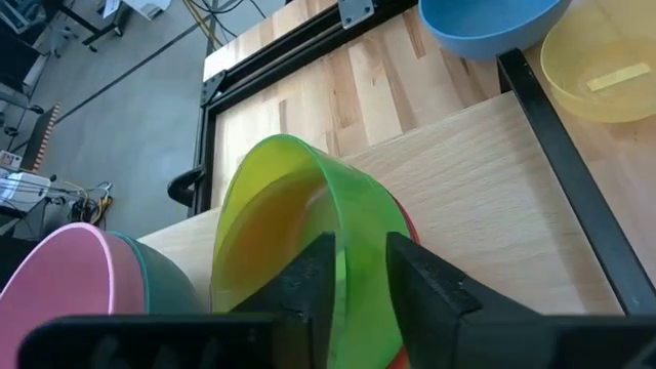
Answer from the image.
> Still short of the teal bowl located at <155, 292> after the jaws advance 87 mm straight ahead? Reply YES or NO.
NO
> How far left or right should I steer the arm to line up with the teal bowl located at <155, 292>? Use a full sentence.
The side offset from the fingertips to the teal bowl located at <155, 292> works out to 108 mm left.
